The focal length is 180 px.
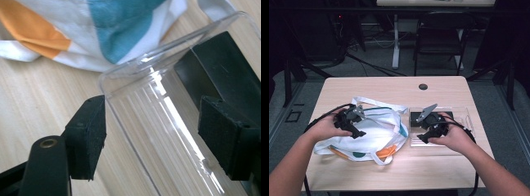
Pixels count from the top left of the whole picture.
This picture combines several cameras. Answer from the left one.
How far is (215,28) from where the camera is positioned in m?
0.172

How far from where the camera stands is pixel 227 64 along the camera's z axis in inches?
6.77

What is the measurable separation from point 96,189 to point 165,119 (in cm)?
10.8

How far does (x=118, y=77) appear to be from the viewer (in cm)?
21.9

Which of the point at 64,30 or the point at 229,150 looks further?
the point at 64,30

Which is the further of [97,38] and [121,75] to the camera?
[121,75]

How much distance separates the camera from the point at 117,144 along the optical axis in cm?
20.5

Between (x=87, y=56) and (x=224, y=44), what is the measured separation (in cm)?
13.9

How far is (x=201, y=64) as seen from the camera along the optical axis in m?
0.171

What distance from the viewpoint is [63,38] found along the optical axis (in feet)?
0.664

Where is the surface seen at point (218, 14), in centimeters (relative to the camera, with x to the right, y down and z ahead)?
(9.3, -8.9, 19.0)

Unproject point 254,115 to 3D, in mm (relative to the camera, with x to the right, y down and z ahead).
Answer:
(116, 16, 167)

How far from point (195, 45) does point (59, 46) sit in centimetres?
13.5

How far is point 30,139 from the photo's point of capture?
0.196m

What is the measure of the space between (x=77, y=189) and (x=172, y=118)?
129mm

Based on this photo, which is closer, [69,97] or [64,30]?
[64,30]

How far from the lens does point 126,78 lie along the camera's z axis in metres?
0.222
